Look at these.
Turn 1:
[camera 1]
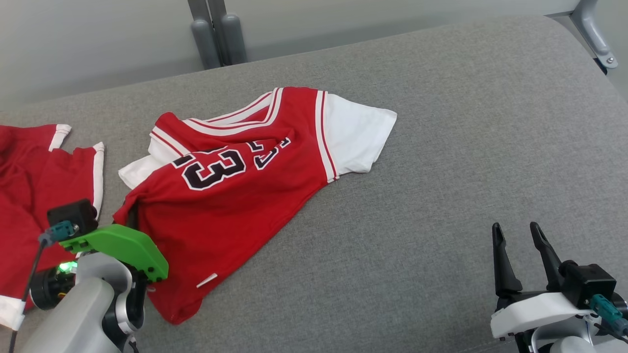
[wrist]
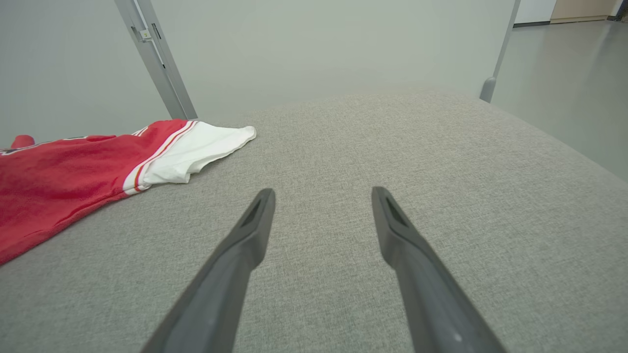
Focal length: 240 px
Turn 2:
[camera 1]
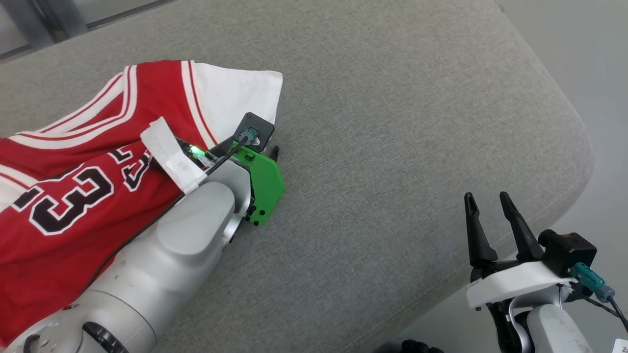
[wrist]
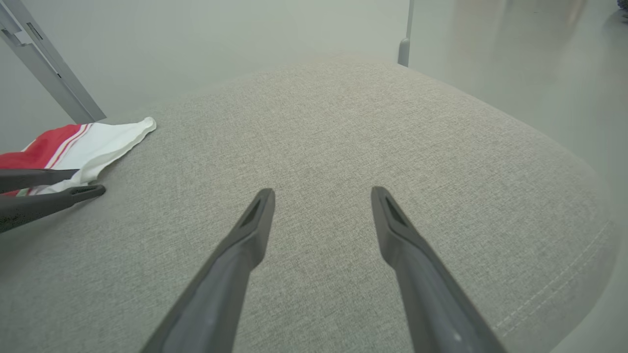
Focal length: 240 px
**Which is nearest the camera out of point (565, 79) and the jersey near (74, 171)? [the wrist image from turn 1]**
The jersey near (74, 171)

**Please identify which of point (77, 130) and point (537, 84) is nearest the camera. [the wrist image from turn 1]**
Point (77, 130)

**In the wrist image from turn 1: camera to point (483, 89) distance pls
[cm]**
82.8 cm

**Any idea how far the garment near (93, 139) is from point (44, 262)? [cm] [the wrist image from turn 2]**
17.5 cm

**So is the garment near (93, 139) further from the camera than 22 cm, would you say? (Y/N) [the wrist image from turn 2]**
Y

